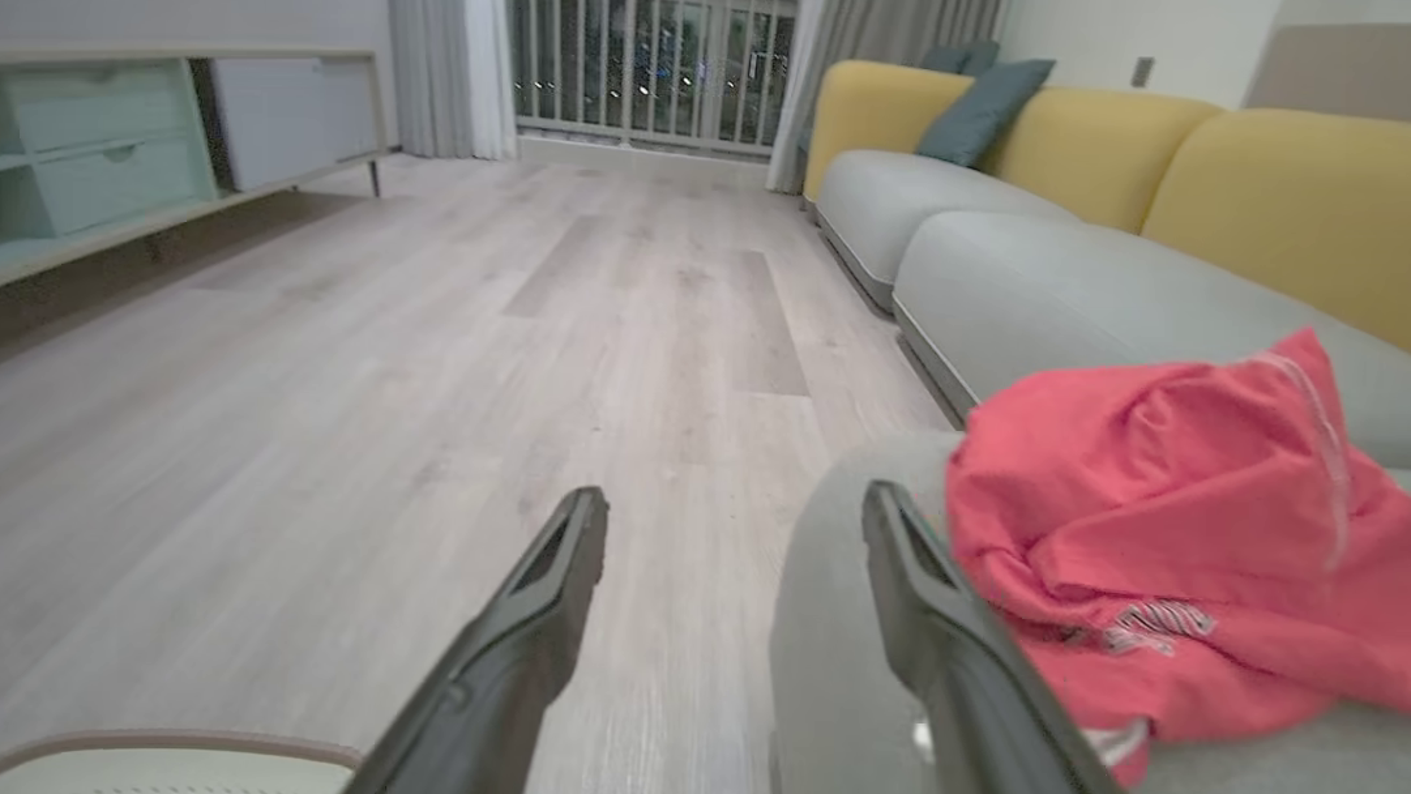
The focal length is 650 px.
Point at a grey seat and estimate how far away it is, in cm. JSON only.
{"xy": [1376, 789], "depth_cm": 24.0}
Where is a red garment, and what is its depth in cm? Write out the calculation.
Position in the image: (1226, 584)
Endpoints: (1206, 365), (1251, 735)
Size in pixels = sqrt((1251 - 1206)^2 + (735 - 365)^2) = 373 px
True size: about 16.9 cm
Depth = focal length * true size / size in pixels = 650 * 16.9 / 373 = 29.5 cm
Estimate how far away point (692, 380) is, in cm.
142.6
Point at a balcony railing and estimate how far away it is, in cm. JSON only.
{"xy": [651, 48], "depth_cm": 401.7}
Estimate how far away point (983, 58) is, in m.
3.29
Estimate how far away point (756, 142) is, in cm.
427.1
